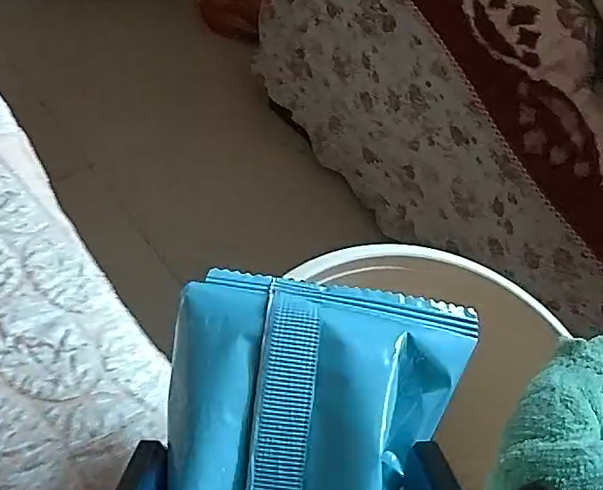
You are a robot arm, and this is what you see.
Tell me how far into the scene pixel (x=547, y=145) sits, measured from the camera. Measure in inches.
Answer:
That's 20.3 in.
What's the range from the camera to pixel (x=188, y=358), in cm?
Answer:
I'd estimate 10.9 cm.
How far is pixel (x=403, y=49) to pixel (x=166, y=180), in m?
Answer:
About 0.413 m apart.
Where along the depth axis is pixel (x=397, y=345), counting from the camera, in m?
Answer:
The depth is 0.112 m.
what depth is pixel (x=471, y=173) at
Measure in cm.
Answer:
It's roughly 63.5 cm from the lens.
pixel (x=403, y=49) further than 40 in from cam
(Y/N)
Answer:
N.
